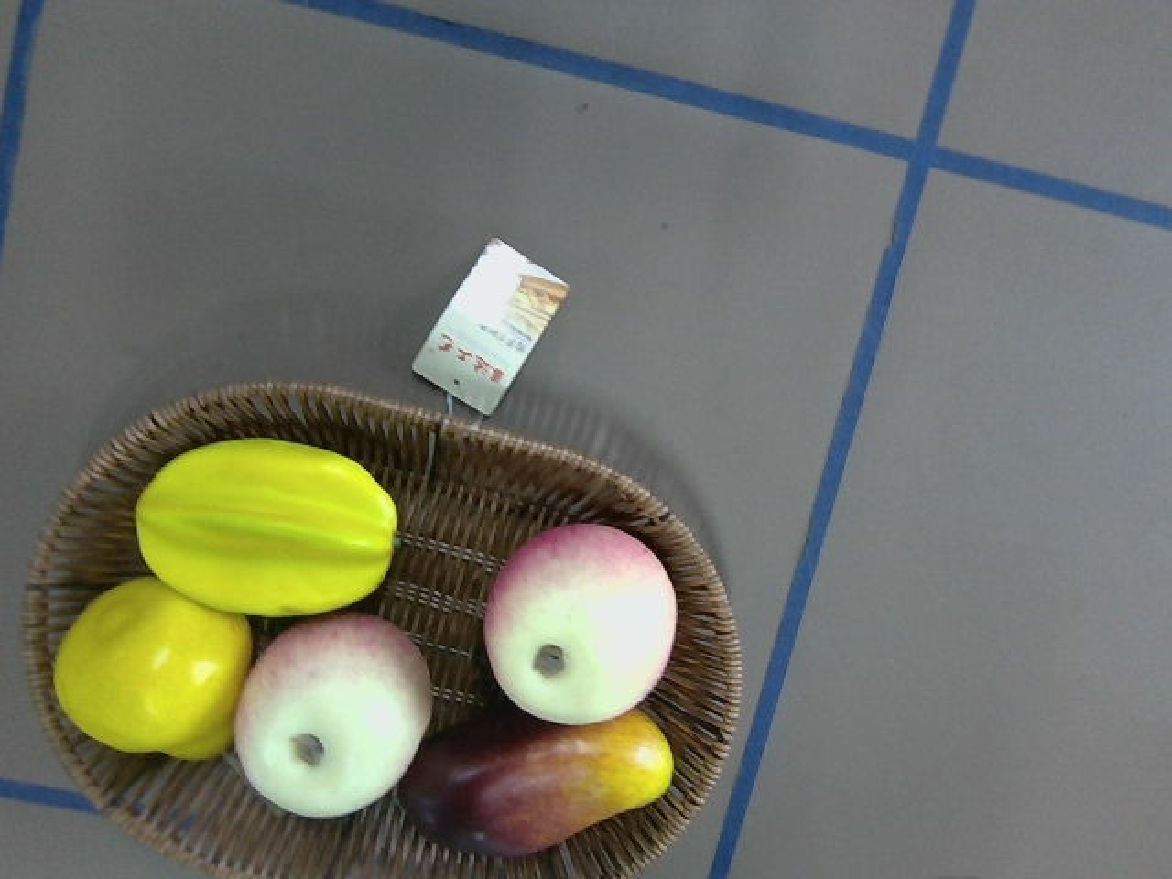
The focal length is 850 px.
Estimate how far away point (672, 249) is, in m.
0.395
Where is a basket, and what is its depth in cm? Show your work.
Position in the image: (473, 489)
Opposite edges: (24, 625), (736, 639)
Apparent span = √((736 − 24)² + (639 − 625)²) = 712 px
Actual span ≈ 30.7 cm
Depth = focal length × actual span / apparent span = 850 × 30.7 / 712 = 36.7 cm
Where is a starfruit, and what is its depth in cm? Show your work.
Position in the image: (253, 526)
Opposite edges: (138, 504), (391, 549)
Apparent span = √((391 − 138)² + (549 − 504)²) = 257 px
Actual span ≈ 10.0 cm
Depth = focal length × actual span / apparent span = 850 × 10.0 / 257 = 33.1 cm
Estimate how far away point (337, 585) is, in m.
0.346
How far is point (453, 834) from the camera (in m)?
0.363
